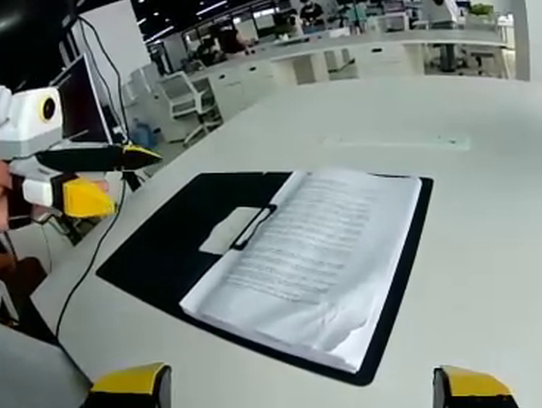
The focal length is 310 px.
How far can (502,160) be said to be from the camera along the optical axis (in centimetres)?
40.1

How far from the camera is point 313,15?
16.042 ft

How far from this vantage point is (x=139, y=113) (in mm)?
3890

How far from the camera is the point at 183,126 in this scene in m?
3.555

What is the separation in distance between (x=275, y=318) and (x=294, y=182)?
0.850 feet

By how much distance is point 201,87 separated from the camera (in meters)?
3.341

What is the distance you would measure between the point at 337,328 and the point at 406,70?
2437mm

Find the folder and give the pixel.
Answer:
(164, 252)

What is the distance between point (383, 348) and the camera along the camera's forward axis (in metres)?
0.231

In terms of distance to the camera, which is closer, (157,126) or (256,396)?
(256,396)

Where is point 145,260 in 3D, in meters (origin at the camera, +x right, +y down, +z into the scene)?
(-0.200, 0.085, 0.460)

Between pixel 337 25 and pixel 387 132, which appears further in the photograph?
pixel 337 25

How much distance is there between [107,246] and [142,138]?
369.3 cm

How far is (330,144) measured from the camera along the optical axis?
61.4 centimetres

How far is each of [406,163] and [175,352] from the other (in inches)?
16.97

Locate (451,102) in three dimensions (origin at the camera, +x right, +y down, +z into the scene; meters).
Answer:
(0.441, -0.266, 0.659)

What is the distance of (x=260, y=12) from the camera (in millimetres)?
5000
